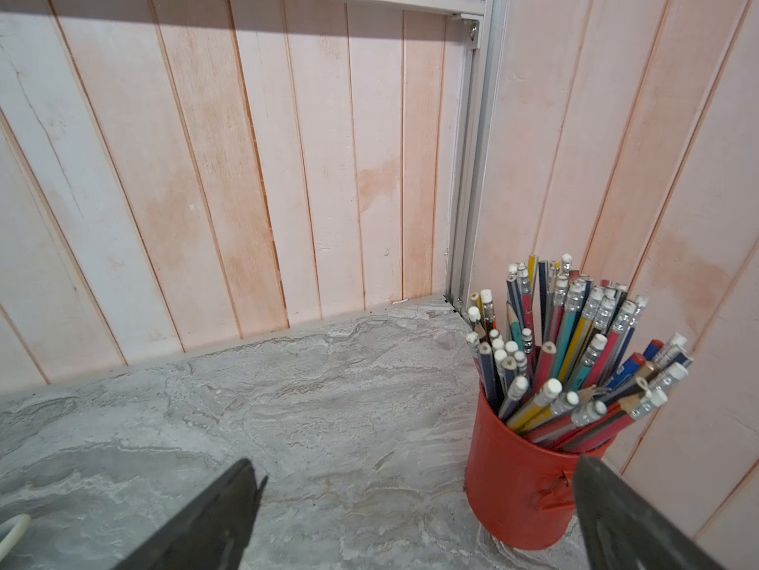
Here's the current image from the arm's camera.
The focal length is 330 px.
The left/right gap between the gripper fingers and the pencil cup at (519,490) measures three inches to the right.
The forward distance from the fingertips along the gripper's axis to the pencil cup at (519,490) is three inches.
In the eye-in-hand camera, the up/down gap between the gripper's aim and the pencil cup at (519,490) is five inches down.
